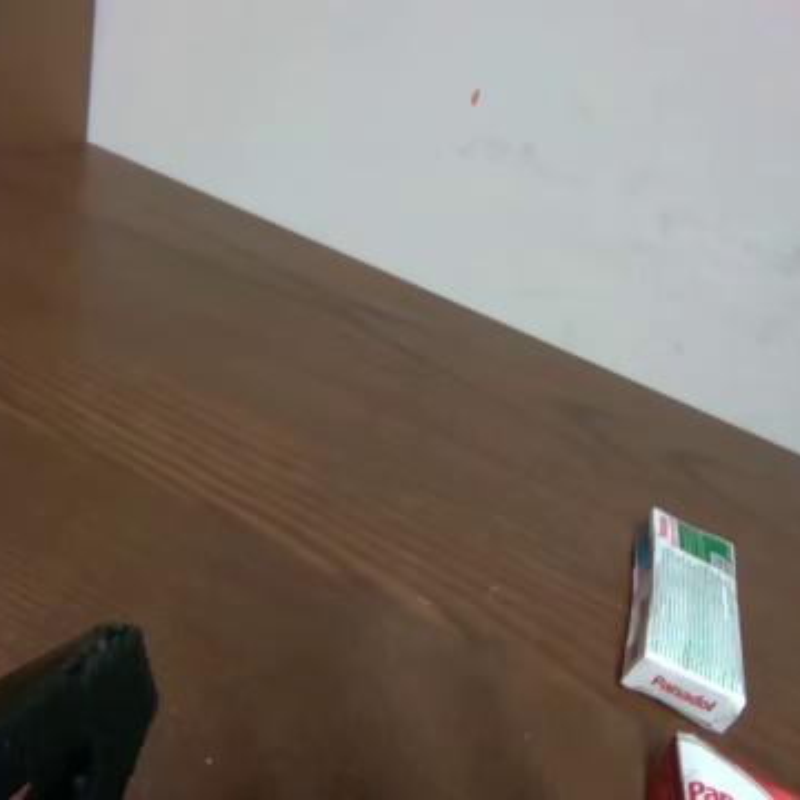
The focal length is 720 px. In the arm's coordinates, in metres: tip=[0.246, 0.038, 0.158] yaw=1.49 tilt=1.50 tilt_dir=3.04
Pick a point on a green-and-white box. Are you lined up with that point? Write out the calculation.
Green-and-white box: pixel (687, 618)
Spot straight below the gripper: below the picture
Gap right in the picture ~ 0.155 m
Gap up in the picture ~ 0.175 m
Picture right, in the arm's axes = (cos(yaw), sin(yaw)) = (cos(1.49), sin(1.49)) = (0.081, 0.997)
Picture up, in the arm's axes = (-sin(yaw), cos(yaw)) = (-0.997, 0.081)
Move = gap right * picture right + gap up * picture up = 0.155 * (0.081, 0.997) + 0.175 * (-0.997, 0.081) = (-0.162, 0.169) m
Target = tip + move = (0.246, 0.038) + (-0.162, 0.169) = (0.084, 0.207) m
Length of the move = sqrt((-0.162)**2 + 0.169**2) = 0.234 m
Lined up (within 0.02 m)? 0.234 >= 0.02, so no
